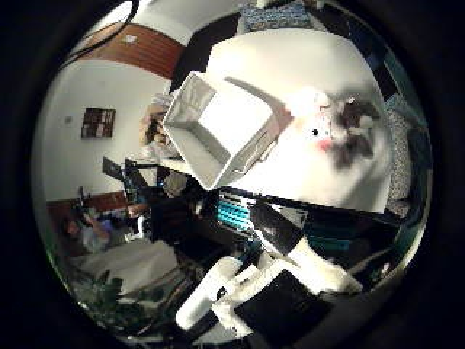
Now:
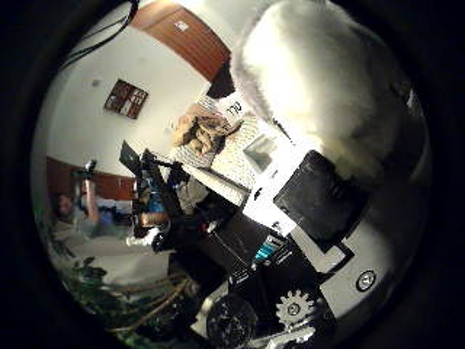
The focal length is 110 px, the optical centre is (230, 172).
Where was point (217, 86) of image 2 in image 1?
[176, 80]
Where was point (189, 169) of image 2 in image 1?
[163, 162]
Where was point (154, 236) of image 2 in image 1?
[142, 223]
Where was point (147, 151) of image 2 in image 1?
[127, 160]
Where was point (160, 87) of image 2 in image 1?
[125, 100]
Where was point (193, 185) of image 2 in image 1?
[174, 176]
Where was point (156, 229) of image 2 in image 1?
[141, 216]
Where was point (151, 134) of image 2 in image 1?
[128, 144]
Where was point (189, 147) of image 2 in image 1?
[155, 142]
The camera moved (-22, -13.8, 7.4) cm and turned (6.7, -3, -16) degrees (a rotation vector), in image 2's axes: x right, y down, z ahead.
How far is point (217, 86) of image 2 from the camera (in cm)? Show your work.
In image 1: (176, 80)
Lens distortion: too large to triangulate
Estimated depth ≈ 214.3 cm
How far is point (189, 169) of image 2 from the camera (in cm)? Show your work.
In image 1: (163, 162)
Lens distortion: too large to triangulate
Estimated depth ≈ 99.2 cm
